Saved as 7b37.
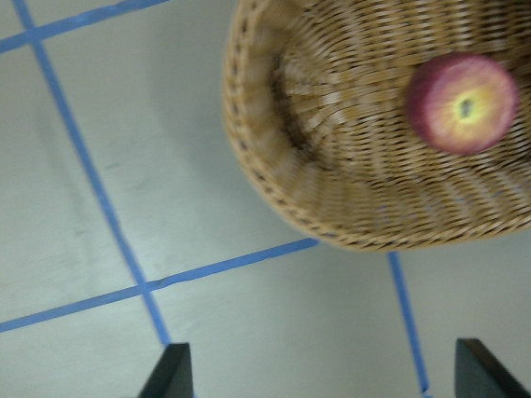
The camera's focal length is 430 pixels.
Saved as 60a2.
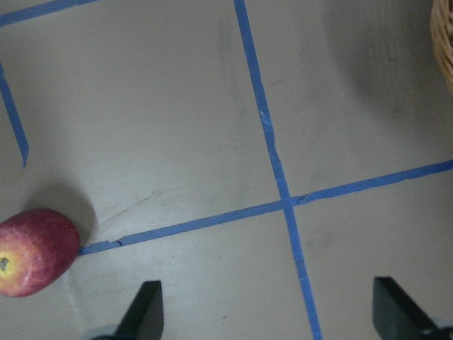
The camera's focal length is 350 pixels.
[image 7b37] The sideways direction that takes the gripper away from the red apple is left.
